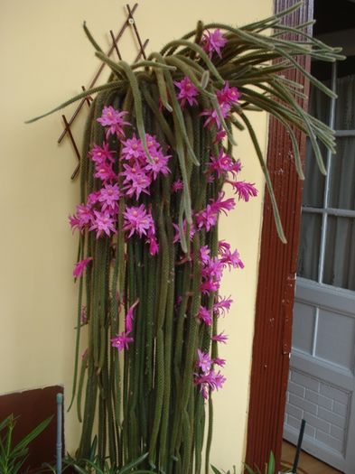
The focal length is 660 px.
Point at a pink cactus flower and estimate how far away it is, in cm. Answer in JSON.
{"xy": [113, 121], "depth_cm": 190.3}
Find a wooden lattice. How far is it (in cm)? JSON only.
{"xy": [88, 99], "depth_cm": 225.0}
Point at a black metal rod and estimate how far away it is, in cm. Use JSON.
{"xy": [298, 447], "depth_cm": 240.8}
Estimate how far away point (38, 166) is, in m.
2.24
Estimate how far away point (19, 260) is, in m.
2.24
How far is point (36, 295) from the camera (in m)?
2.29
